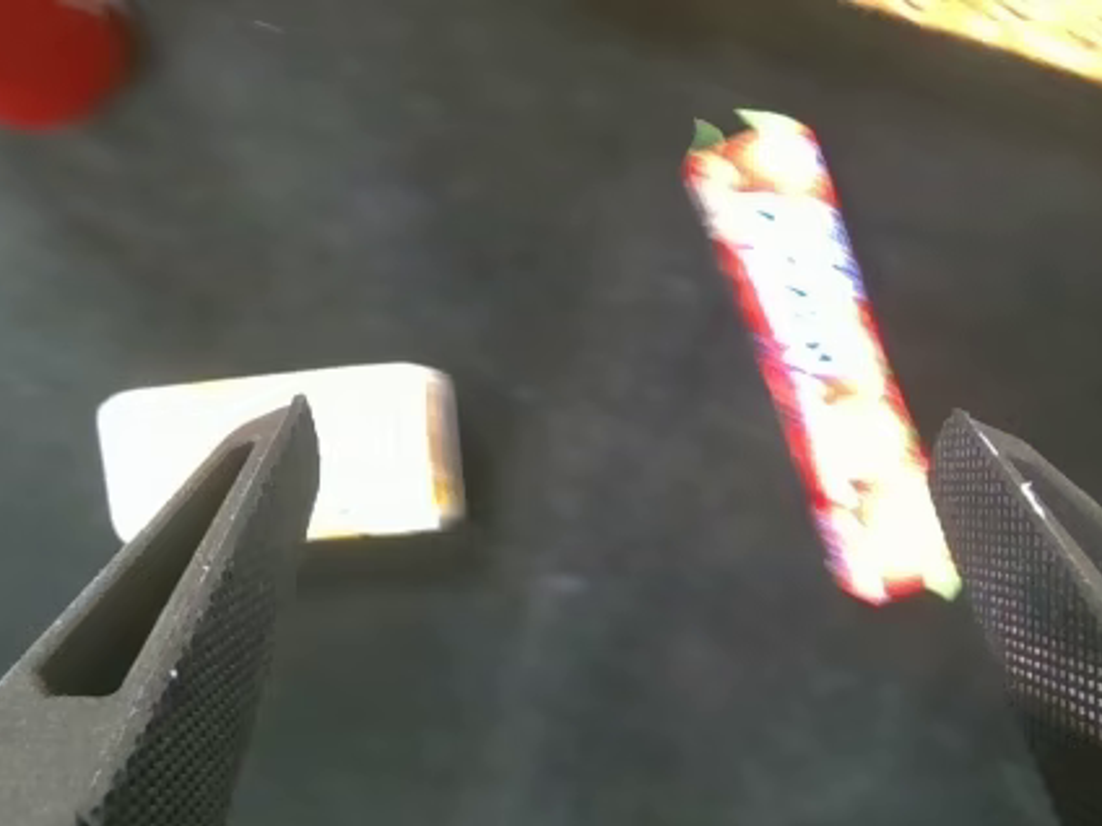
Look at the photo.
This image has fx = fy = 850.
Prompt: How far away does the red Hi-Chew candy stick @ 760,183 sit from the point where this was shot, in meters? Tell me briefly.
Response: The red Hi-Chew candy stick @ 760,183 sits 0.214 m from the camera.

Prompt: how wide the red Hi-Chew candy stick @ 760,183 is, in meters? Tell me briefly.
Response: The real width of the red Hi-Chew candy stick @ 760,183 is roughly 0.030 m.

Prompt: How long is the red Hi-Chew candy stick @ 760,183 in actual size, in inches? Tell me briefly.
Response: The maximum extent of the red Hi-Chew candy stick @ 760,183 is roughly 5.0 in.

